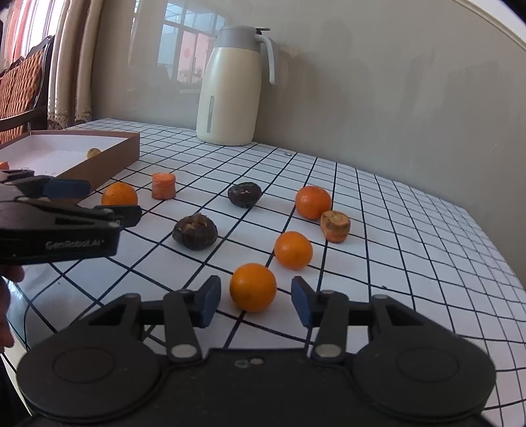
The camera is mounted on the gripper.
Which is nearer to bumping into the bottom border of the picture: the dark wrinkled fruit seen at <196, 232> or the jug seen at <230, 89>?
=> The dark wrinkled fruit
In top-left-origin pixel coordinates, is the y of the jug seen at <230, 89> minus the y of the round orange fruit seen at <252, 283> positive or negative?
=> Negative
